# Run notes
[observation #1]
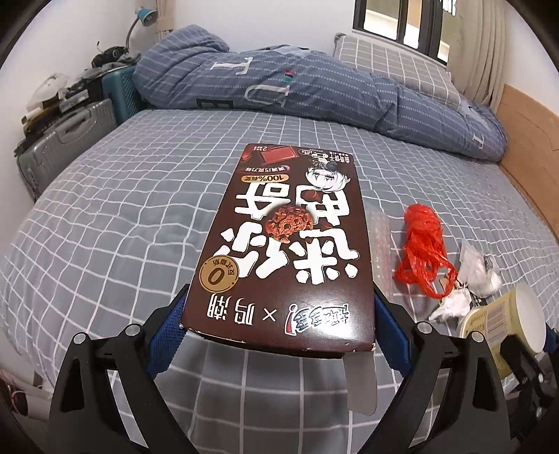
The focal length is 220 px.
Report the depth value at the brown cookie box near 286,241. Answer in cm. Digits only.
11.0

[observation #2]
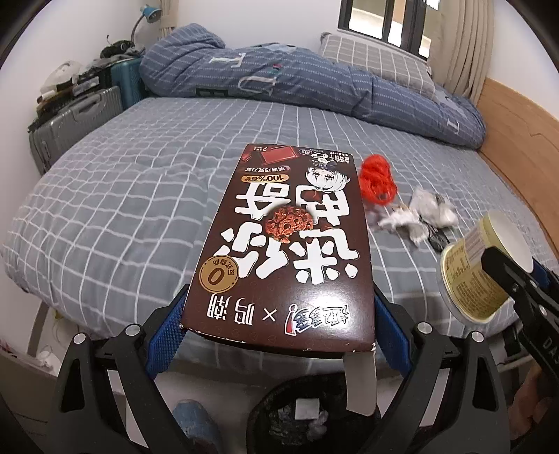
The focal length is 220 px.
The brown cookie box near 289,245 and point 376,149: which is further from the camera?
point 376,149

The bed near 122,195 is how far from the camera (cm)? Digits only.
27.4

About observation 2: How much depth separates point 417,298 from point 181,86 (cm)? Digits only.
52.3

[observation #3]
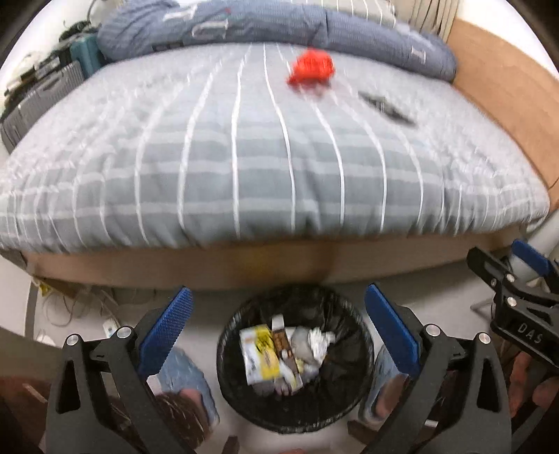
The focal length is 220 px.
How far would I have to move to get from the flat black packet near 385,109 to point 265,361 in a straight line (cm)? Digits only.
52.1

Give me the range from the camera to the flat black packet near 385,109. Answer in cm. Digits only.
27.1

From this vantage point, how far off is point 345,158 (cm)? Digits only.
18.6

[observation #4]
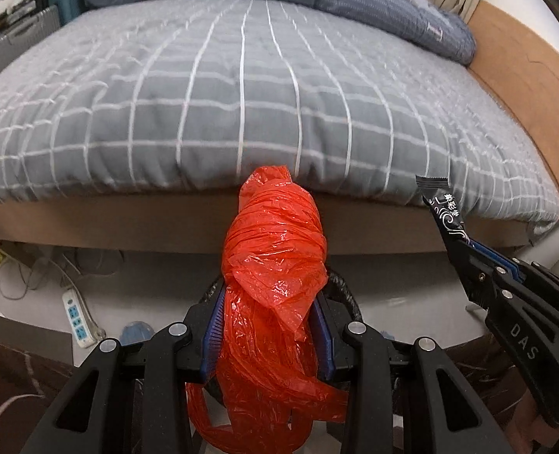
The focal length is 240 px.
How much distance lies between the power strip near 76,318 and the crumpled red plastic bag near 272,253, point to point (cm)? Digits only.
68.3

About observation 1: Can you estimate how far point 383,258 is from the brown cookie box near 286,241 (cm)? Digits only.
16.3

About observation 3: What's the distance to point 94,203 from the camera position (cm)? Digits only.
15.9

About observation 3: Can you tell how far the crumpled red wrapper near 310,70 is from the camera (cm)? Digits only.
24.1

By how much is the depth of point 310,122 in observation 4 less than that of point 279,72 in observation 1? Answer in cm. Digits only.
39.4

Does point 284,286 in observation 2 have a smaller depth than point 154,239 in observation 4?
yes

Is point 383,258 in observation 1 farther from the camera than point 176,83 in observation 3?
no

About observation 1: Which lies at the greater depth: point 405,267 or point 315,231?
point 405,267

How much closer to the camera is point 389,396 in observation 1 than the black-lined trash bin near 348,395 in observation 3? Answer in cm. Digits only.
15.4

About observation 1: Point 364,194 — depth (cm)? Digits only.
36.2

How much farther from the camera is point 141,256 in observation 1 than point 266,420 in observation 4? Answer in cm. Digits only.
14.8

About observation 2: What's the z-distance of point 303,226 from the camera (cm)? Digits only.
11.6

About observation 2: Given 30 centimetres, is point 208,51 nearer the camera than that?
no

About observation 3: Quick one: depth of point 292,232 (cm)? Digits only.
19.5

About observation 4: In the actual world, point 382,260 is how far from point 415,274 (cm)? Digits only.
15.1

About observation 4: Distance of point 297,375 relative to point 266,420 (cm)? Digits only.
2.9

